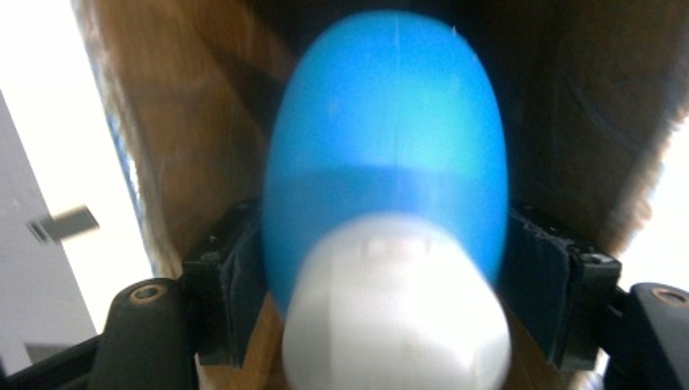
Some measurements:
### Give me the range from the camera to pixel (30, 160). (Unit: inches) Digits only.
10.5

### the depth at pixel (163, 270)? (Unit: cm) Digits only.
7.0

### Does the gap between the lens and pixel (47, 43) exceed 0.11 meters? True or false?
true

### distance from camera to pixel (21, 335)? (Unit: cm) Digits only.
35.1

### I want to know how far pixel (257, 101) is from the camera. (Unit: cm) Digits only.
13.5

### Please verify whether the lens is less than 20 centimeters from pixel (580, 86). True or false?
true

